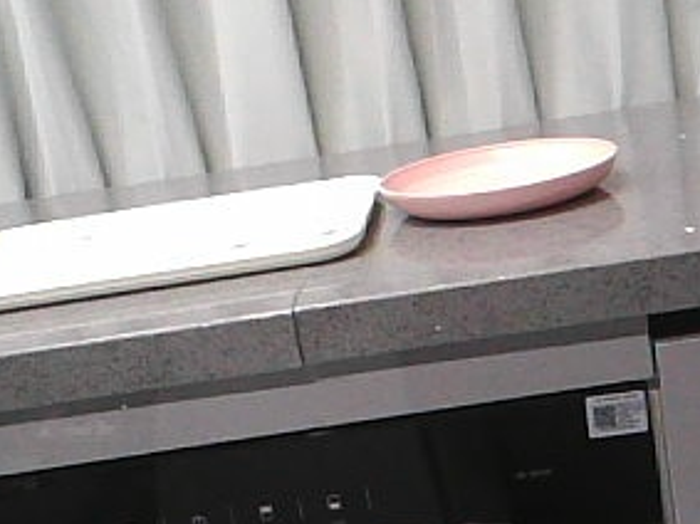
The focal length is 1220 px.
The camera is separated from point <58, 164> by 147 centimeters.
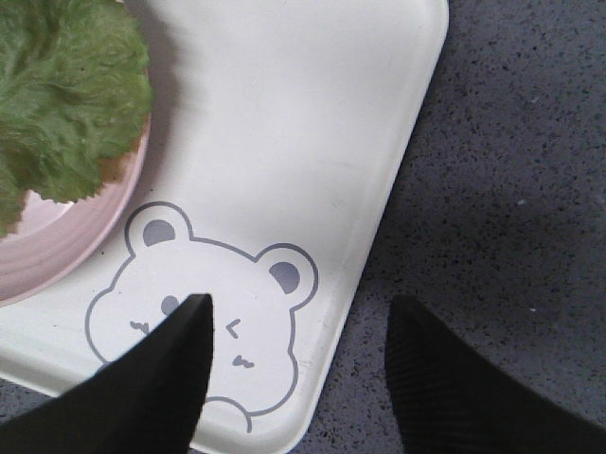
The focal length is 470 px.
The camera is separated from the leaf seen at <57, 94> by 23 centimeters.
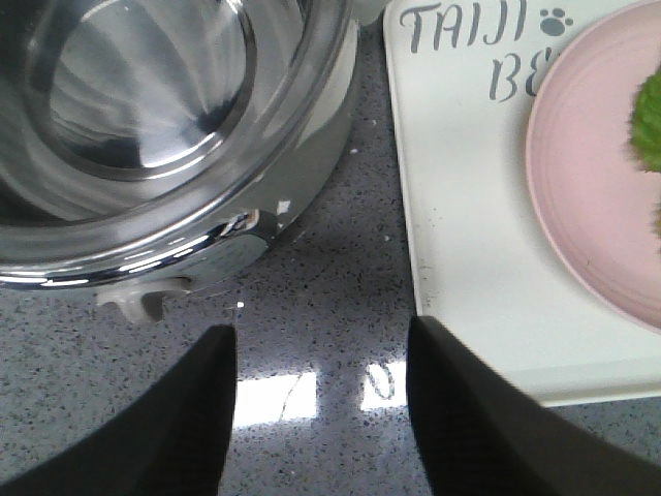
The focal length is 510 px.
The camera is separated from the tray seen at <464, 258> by 30 centimeters.
